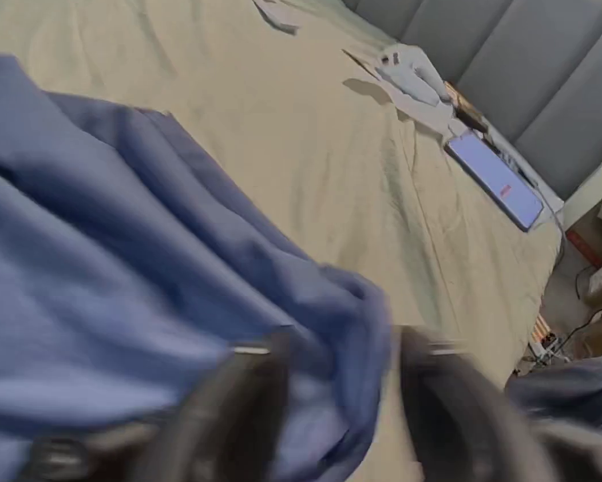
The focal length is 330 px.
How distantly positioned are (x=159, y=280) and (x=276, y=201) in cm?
12.6

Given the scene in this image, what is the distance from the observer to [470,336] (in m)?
0.23

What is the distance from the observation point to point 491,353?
22.2 cm

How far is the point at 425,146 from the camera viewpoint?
376 mm

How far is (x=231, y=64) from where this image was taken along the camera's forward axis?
330 millimetres

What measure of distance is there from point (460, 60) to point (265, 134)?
18.57 inches

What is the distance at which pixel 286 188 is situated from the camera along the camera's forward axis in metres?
0.25

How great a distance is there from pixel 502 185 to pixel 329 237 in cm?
29.4

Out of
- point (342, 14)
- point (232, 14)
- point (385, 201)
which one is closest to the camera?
point (385, 201)

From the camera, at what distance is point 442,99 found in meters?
0.48

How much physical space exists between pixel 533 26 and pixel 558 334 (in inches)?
43.86

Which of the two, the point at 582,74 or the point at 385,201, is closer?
the point at 385,201

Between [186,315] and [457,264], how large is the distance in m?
0.23

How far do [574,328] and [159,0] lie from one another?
164.9 centimetres

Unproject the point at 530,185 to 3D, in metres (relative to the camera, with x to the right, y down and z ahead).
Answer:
(0.363, -0.077, 0.426)

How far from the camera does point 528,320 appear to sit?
0.838 ft

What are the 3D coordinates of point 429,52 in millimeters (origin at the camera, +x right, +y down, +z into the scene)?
(256, -377, 546)

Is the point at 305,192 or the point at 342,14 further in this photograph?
the point at 342,14

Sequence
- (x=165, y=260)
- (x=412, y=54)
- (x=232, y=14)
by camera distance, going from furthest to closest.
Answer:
(x=412, y=54) → (x=232, y=14) → (x=165, y=260)

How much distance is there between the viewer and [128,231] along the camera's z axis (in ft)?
0.42

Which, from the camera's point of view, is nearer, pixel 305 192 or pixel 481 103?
pixel 305 192

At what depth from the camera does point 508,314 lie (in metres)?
0.25

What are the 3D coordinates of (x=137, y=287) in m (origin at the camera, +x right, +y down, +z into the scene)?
(-0.069, 0.021, 0.128)
